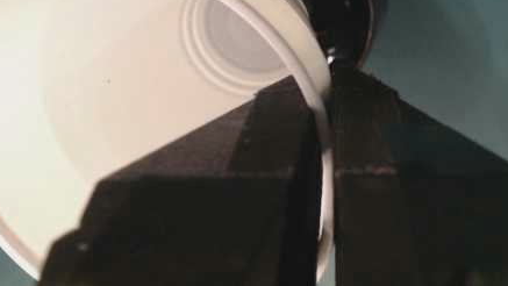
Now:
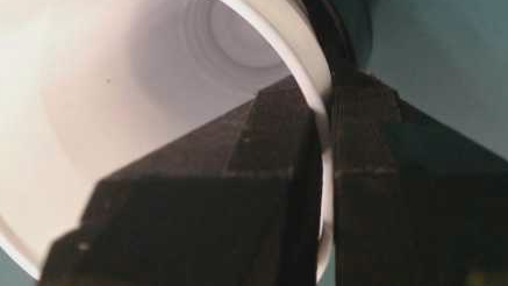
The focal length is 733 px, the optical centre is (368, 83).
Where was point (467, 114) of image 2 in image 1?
[458, 56]
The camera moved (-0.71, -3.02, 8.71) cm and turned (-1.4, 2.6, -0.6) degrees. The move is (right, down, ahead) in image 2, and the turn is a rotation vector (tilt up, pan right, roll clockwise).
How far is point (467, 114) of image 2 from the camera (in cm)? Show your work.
Match in image 1: (458, 56)
Lens distortion: small
Corrected for the turn = (458, 56) rotated by (1.4, -2.6, 0.6) degrees = (425, 39)
Disparity in y = 39 - 114 = -75 px
Pixels from centre = 39 - 83 = -44 px
Depth = (focal length * move down - pixels from centre * move ahead) / disparity = (733 * (-3.02) - (-44) * 8.71) / (-75) = (-2213.66 - (-383.24)) / (-75) = -1830.42 / (-75) = 24.4 cm
